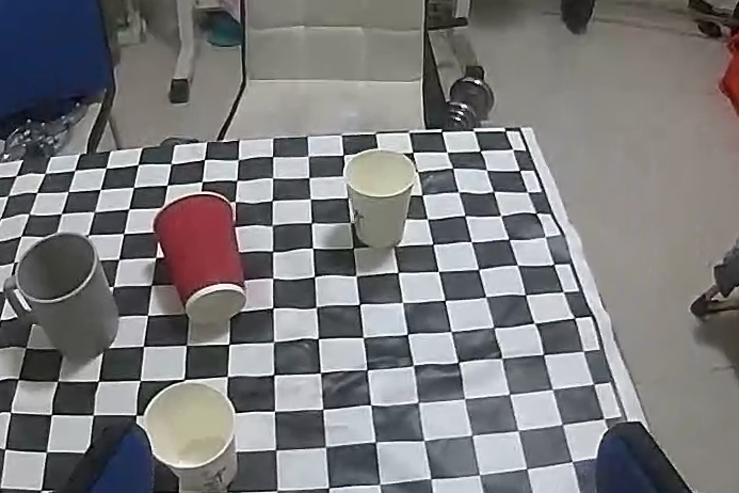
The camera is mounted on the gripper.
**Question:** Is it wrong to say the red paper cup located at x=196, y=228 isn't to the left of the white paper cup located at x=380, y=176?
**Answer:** Yes

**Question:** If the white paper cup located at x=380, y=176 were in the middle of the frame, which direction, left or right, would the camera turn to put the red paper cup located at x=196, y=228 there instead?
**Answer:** Left

